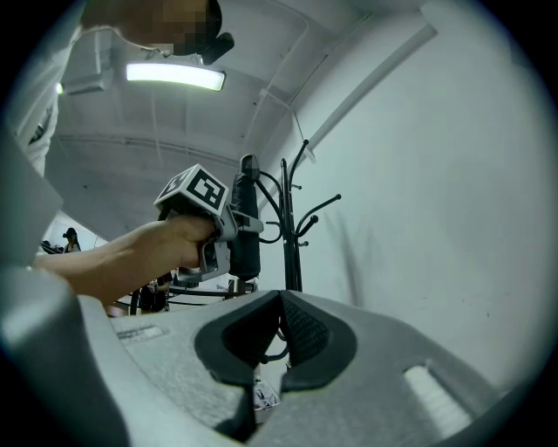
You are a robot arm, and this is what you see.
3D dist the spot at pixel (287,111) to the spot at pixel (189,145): 196.3 cm
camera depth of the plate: No plate in view
